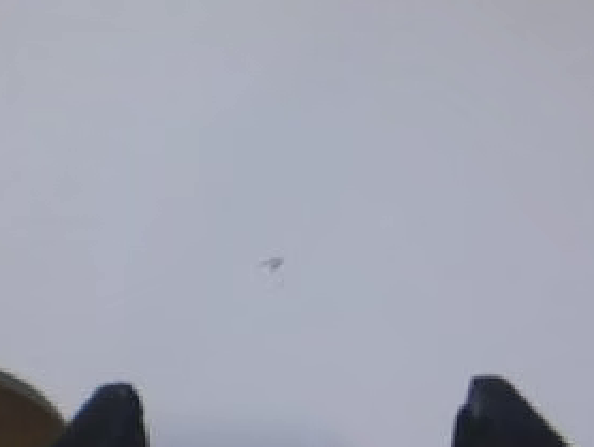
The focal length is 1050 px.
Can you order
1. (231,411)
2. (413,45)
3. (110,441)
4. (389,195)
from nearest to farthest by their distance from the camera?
(110,441), (231,411), (389,195), (413,45)

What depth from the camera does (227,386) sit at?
1.121 feet

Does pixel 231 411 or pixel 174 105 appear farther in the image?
pixel 174 105

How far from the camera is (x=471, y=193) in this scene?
0.379 metres

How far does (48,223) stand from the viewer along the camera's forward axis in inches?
14.74

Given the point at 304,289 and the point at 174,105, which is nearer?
the point at 304,289

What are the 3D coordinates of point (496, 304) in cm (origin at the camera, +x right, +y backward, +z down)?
(6.8, -35.6, 2.7)

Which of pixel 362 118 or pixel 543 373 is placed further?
pixel 362 118

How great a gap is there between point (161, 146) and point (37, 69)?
63mm

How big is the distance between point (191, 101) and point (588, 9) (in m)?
0.166

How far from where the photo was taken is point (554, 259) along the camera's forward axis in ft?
1.195

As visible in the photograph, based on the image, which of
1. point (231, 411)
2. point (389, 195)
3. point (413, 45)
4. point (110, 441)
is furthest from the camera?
point (413, 45)

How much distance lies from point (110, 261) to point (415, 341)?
0.357 ft

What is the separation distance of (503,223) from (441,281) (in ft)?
0.109

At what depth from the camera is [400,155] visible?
388 millimetres

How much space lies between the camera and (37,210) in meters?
0.377

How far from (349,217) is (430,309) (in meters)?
0.045

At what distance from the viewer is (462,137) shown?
0.392m

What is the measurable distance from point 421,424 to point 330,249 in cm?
7.0

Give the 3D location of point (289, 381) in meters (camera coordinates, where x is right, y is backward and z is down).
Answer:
(-0.002, -0.342, 0.051)

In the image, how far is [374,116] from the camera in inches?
15.64

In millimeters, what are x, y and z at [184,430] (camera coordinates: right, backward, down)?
(-35, -334, 65)

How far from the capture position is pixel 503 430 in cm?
10.3
